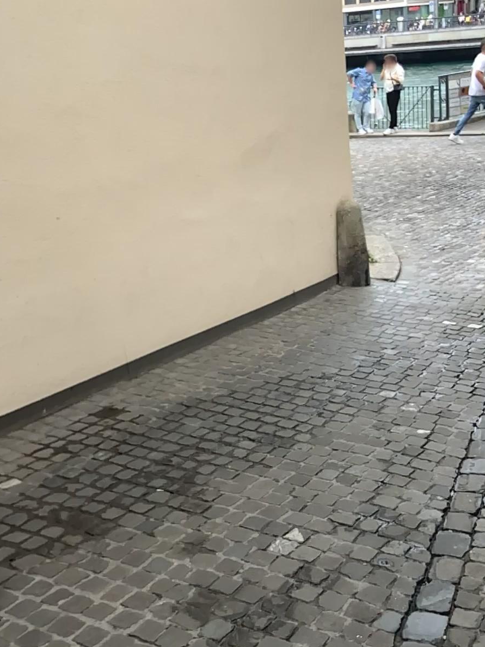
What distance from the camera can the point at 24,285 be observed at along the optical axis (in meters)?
4.44

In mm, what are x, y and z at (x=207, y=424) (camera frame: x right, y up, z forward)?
(-172, -499, 4363)

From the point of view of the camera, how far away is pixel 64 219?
462cm

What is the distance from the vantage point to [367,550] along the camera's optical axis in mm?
3101

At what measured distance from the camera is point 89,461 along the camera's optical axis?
399 centimetres

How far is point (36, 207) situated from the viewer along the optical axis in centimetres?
445

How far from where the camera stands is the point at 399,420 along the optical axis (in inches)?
169

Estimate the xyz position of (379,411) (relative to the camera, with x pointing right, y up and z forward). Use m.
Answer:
(0.69, -0.45, 4.40)

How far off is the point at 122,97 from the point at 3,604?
2892mm

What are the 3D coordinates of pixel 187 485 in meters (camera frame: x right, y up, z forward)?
(-0.23, -0.68, 3.71)

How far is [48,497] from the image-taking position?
363cm

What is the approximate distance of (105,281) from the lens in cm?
491

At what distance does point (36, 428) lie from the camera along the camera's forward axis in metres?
4.39
